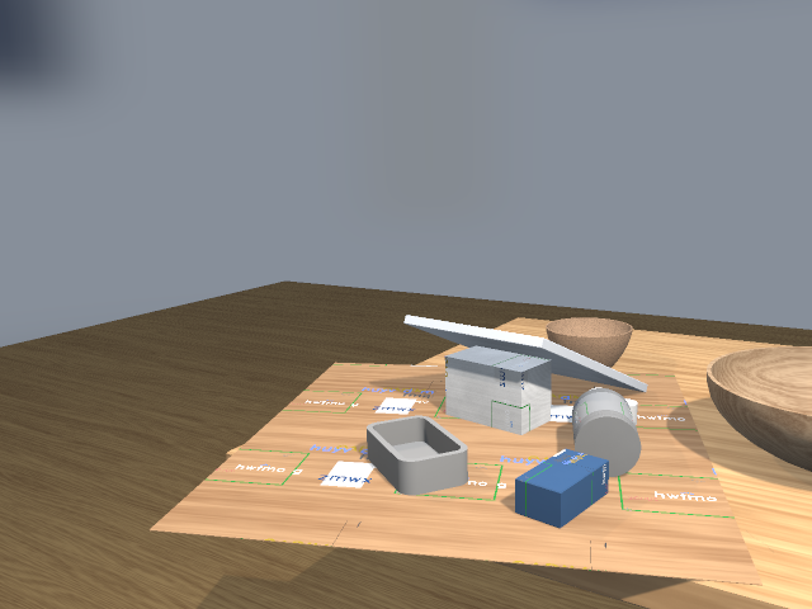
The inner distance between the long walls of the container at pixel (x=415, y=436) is 47 millimetres.
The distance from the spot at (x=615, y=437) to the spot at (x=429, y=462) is 142 millimetres.
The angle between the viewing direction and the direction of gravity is 78 degrees.
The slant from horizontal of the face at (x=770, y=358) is 81 degrees.
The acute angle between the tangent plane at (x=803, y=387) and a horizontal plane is 49 degrees.
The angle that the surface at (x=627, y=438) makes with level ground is 90 degrees.
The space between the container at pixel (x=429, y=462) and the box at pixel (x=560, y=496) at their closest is 56 millimetres.
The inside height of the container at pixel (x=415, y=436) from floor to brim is 21 millimetres.
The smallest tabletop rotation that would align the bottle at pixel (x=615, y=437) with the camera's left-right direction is 80 degrees.
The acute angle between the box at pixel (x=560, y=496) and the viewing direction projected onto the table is 42 degrees.
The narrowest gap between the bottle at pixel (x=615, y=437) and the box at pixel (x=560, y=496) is 12 millimetres.
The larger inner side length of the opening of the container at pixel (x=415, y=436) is 79 millimetres.
